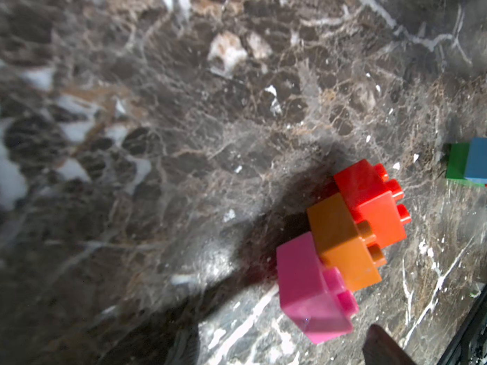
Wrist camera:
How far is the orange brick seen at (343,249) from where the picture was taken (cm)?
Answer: ~9.6 cm.
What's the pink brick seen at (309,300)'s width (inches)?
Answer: ~1.1 in.
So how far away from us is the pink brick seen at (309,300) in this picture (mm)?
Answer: ~88 mm.
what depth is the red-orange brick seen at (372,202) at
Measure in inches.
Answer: ~4.1 in.
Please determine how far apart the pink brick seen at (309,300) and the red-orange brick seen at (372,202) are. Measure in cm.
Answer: ~4.9 cm.
